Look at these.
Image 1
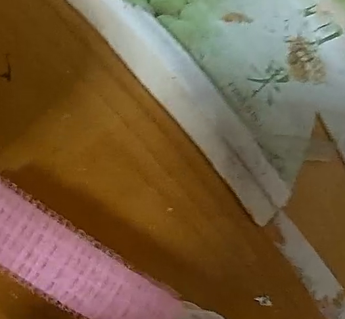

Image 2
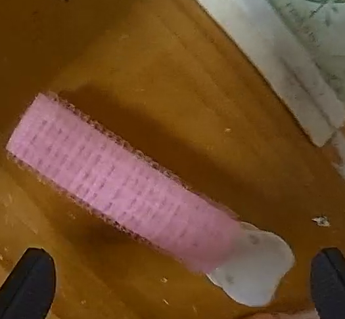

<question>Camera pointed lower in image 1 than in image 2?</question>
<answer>no</answer>
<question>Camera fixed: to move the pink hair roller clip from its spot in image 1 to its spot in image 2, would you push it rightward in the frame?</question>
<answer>yes</answer>
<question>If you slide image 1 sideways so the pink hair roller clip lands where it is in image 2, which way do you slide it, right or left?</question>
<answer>right</answer>
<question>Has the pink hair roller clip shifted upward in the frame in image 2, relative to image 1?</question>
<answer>yes</answer>
